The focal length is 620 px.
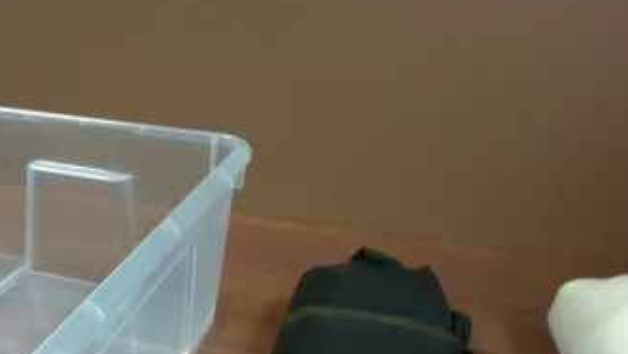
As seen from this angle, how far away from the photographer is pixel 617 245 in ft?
1.953

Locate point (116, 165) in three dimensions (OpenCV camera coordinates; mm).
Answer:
(-153, -9, 460)

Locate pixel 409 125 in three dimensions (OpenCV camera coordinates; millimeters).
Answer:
(80, -44, 570)

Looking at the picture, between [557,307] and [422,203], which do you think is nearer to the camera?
[557,307]

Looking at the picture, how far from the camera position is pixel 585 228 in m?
0.592

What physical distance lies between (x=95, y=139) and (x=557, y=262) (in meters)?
0.436

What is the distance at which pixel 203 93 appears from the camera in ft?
1.891

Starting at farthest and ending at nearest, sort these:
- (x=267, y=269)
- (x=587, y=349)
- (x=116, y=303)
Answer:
(x=267, y=269)
(x=587, y=349)
(x=116, y=303)

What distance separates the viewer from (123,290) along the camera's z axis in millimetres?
246

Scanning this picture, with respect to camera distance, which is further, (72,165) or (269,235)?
(269,235)

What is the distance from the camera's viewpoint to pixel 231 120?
1.915 feet

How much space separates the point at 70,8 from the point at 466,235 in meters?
0.431

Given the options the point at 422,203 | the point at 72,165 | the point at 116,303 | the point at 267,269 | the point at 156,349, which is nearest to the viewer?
the point at 116,303

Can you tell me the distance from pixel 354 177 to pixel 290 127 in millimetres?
76

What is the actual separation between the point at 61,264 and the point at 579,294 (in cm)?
38.7

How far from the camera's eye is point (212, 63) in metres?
0.564

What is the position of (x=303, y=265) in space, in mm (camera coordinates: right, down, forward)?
(-11, 80, 552)

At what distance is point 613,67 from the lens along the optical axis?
0.536 meters

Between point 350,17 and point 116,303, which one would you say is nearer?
point 116,303

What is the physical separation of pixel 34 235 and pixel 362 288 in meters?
0.265

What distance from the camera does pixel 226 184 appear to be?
35.8cm

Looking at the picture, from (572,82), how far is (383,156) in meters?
0.158

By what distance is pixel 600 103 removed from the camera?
1.793 ft
